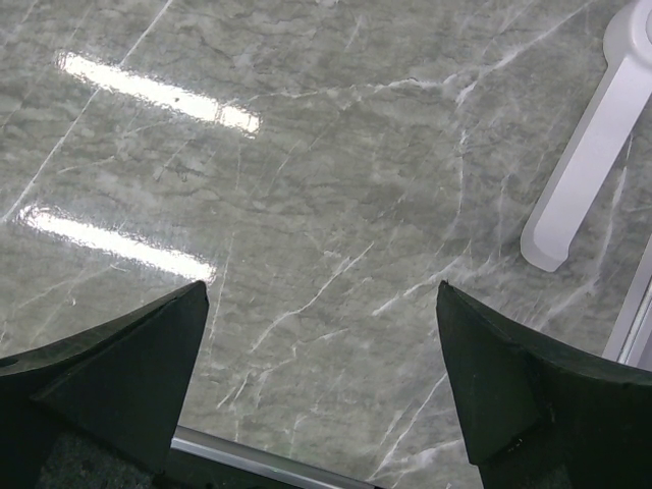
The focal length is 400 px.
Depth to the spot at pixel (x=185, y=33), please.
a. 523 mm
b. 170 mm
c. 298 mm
c.
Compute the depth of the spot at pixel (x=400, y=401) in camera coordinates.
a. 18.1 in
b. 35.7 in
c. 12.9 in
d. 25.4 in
c.
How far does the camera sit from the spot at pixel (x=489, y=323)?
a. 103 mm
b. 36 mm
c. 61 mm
a.
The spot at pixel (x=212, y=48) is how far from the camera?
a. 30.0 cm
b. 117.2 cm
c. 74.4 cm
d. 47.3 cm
a.
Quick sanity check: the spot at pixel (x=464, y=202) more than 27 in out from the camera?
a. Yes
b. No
b.
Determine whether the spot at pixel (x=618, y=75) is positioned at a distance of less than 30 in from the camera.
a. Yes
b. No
a.
